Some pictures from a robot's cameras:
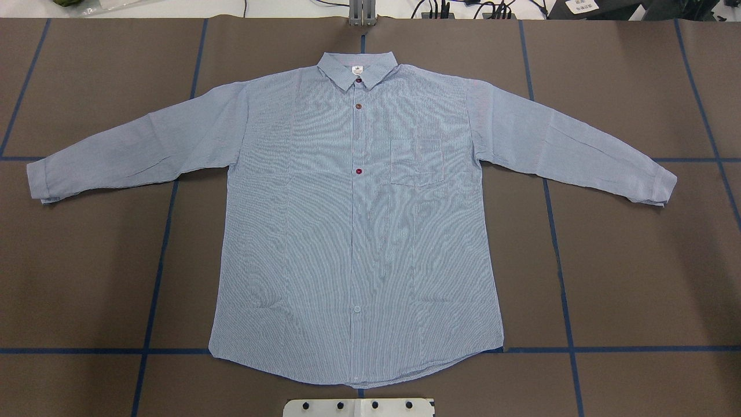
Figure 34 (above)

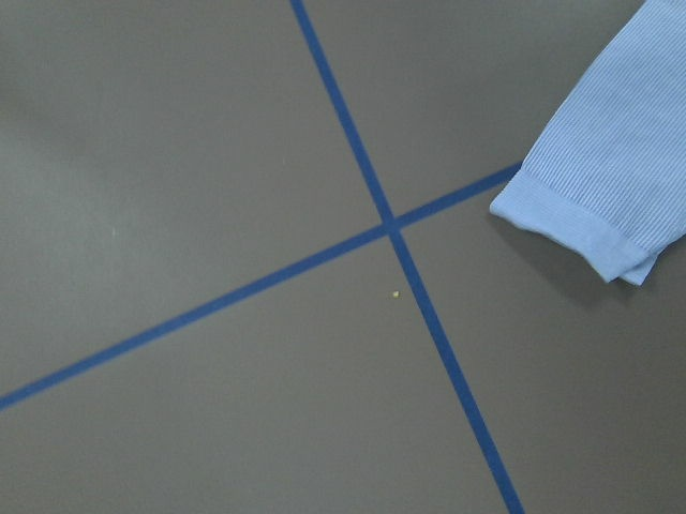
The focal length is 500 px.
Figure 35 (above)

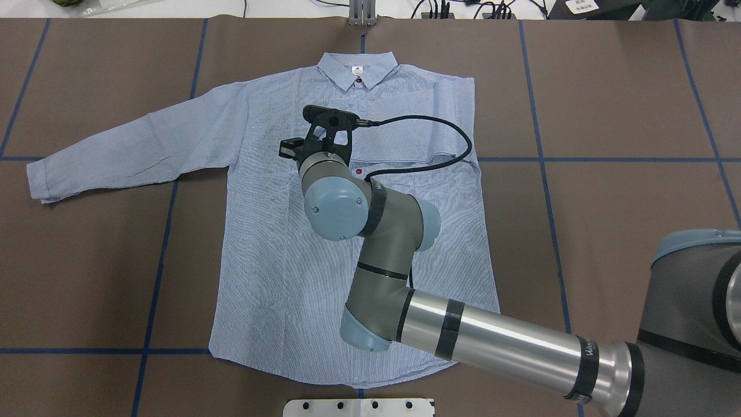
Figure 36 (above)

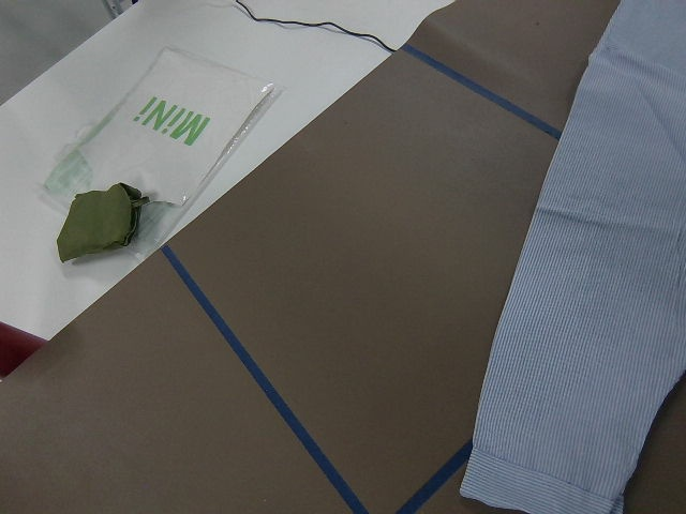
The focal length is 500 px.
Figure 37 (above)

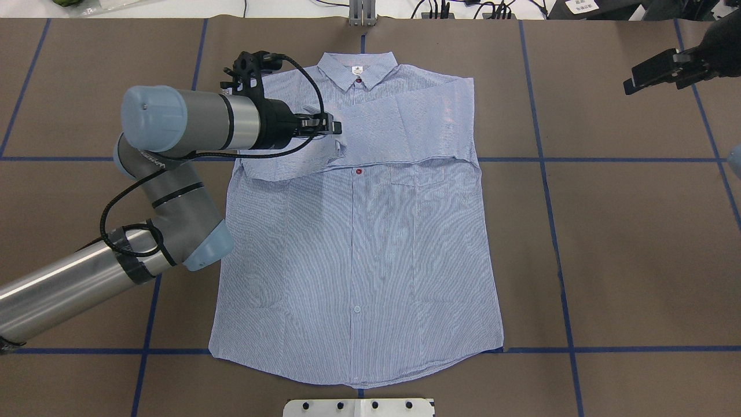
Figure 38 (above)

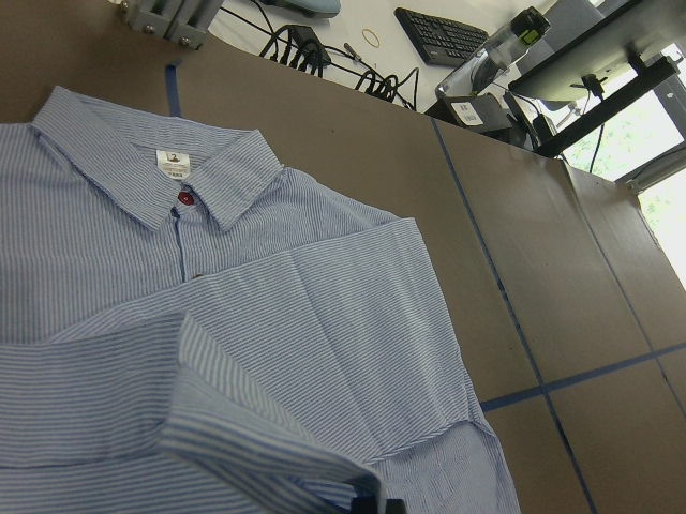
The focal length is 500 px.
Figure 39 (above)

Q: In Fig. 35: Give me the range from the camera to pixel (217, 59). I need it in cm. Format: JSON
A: {"result_cm": 43.9}
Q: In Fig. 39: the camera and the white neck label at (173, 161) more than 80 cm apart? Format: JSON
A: {"result": false}
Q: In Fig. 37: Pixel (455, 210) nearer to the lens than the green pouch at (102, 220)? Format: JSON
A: {"result": true}
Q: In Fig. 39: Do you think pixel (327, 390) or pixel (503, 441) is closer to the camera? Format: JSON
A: {"result": "pixel (327, 390)"}
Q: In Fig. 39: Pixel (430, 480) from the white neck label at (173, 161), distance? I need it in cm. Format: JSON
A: {"result_cm": 32.6}
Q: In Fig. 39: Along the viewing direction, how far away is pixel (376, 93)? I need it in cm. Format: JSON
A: {"result_cm": 76.5}
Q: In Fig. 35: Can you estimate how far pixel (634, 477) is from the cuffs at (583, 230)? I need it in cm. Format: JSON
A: {"result_cm": 17.2}
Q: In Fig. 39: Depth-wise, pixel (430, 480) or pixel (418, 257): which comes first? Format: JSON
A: {"result": "pixel (430, 480)"}
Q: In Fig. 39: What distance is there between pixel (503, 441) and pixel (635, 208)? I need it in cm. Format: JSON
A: {"result_cm": 95.8}
